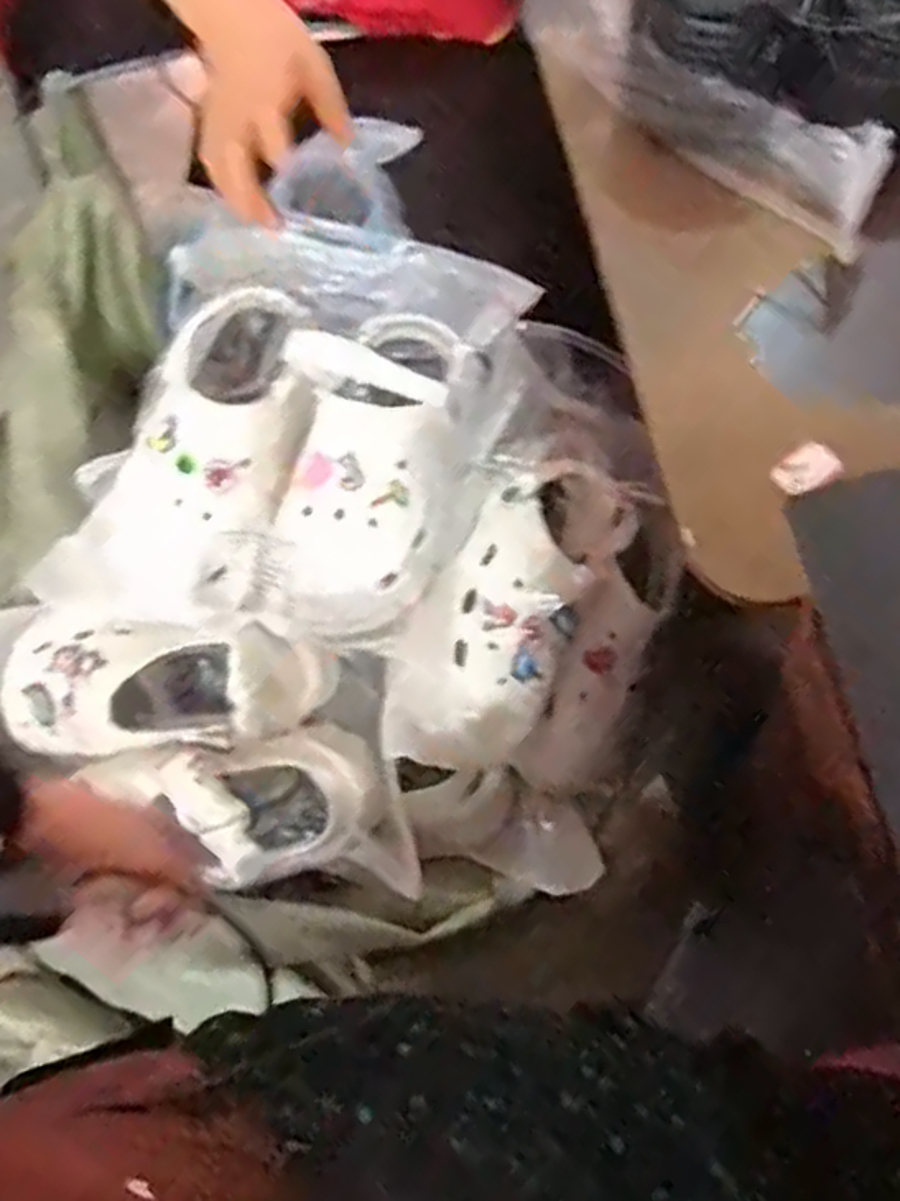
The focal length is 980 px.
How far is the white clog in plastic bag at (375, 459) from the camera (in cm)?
69.2
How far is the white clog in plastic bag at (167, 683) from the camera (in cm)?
74.6
